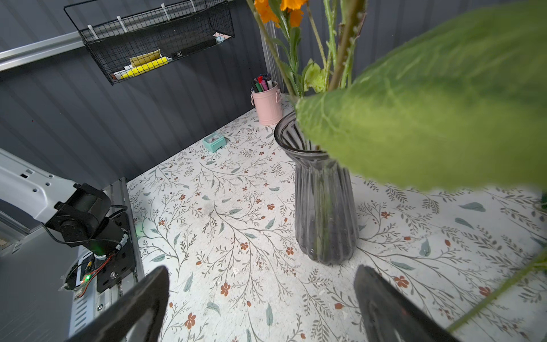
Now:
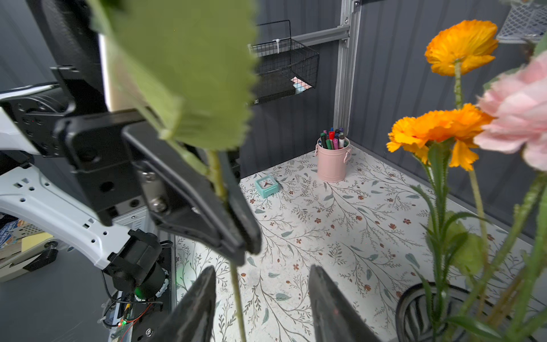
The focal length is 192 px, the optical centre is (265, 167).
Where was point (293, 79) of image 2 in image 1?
[215, 34]
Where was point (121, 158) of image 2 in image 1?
moved
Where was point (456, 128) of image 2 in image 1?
out of view
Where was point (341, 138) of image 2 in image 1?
[268, 80]
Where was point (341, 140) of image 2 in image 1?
[269, 82]
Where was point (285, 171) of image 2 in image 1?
[231, 128]
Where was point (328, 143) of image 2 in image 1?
[258, 87]
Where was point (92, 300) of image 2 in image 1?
[49, 277]
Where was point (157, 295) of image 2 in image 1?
[118, 248]
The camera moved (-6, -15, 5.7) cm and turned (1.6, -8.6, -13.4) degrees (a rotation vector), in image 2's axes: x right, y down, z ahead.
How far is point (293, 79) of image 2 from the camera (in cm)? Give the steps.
In image 1: (215, 34)
Lens distortion: small, but non-square pixels can throw off triangulation
Depth: about 58.5 cm
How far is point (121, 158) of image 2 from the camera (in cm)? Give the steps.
In image 1: it moved, so can't triangulate
Depth: about 10.7 cm
